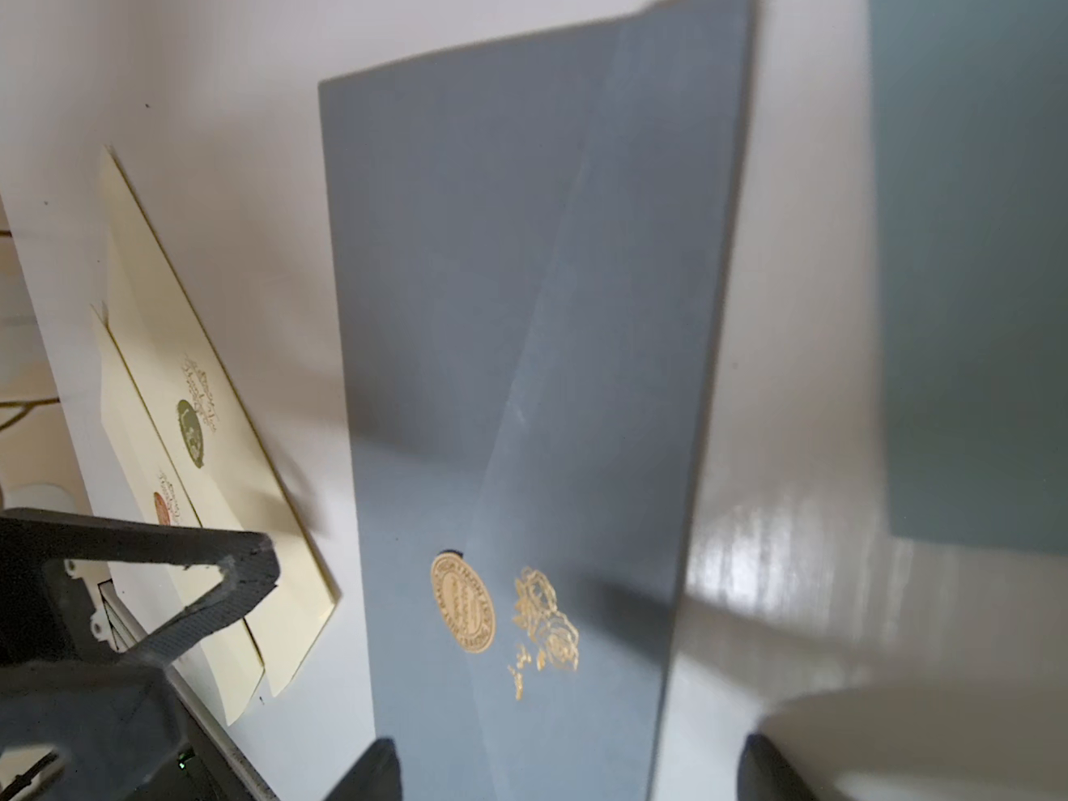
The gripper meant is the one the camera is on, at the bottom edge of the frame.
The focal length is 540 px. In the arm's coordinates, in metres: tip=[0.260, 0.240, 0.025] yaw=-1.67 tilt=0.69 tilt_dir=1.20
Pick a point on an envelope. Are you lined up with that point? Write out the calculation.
Envelope: pixel (531, 164)
Where the gripper would land if it went straight down: (630, 706)
Error right in the image: about -0.021 m
Error up in the image: about 0.095 m
Image right, in the arm's axes = (cos(yaw), sin(yaw)) = (cos(-1.67), sin(-1.67)) = (-0.099, -0.995)
Image up, in the arm's axes = (-sin(yaw), cos(yaw)) = (0.995, -0.099)
Move = error right * image right + error up * image up = -0.021 * (-0.099, -0.995) + 0.095 * (0.995, -0.099) = (0.097, 0.011) m
New position = tip + move = (0.260, 0.240) + (0.097, 0.011) = (0.357, 0.251) m
Length of the move = sqrt(0.097^2 + 0.011^2) = 0.098 m
Lined up (within 0.02 m)? 0.098 >= 0.02, so no
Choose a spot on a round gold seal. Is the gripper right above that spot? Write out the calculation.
Round gold seal: pixel (461, 596)
Where the gripper would land if it went straight down: (630, 706)
Error right in the image: about -0.050 m
Error up in the image: about 0.006 m
Image right, in the arm's axes = (cos(yaw), sin(yaw)) = (cos(-1.67), sin(-1.67)) = (-0.099, -0.995)
Image up, in the arm's axes = (-sin(yaw), cos(yaw)) = (0.995, -0.099)
Move = error right * image right + error up * image up = -0.050 * (-0.099, -0.995) + 0.006 * (0.995, -0.099) = (0.011, 0.049) m
New position = tip + move = (0.260, 0.240) + (0.011, 0.049) = (0.271, 0.289) m
Length of the move = sqrt(0.011^2 + 0.049^2) = 0.050 m
Lined up (within 0.02 m)? 0.050 >= 0.02, so no
